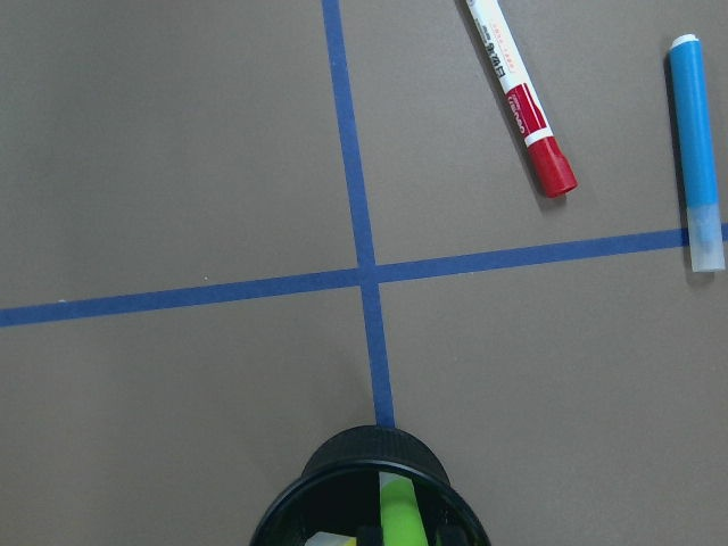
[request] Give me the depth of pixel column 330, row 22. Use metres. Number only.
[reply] 0.311
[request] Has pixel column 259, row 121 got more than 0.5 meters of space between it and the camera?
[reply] no
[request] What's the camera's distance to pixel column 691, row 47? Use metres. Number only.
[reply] 0.289
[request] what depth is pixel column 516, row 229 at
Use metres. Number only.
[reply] 0.293
